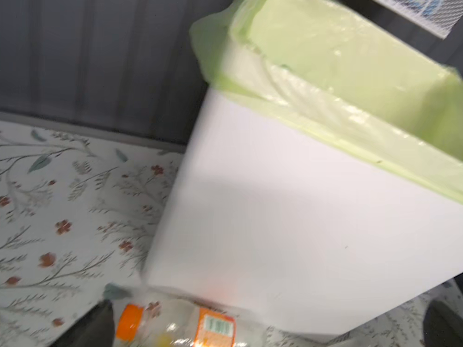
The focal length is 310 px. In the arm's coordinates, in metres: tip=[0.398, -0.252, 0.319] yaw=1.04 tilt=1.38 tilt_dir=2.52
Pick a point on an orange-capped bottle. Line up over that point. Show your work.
Orange-capped bottle: pixel (203, 339)
Where the gripper would land: below the image
Offset right in the image ≈ 0.049 m
Offset up in the image ≈ 0.083 m
Image right, in the arm's axes = (cos(yaw), sin(yaw)) = (cos(1.04), sin(1.04)) = (0.506, 0.862)
Image up, in the arm's axes = (-sin(yaw), cos(yaw)) = (-0.862, 0.506)
Move = offset right · image right + offset up · image up = 0.049 · (0.506, 0.862) + 0.083 · (-0.862, 0.506) = (-0.047, 0.084) m
New position = tip + move = (0.398, -0.252) + (-0.047, 0.084) = (0.351, -0.168) m
Distance to move = √((-0.047)² + 0.084²) = 0.096 m
Lined up before moving (within 0.02 m)? 0.096 ≥ 0.02, so no
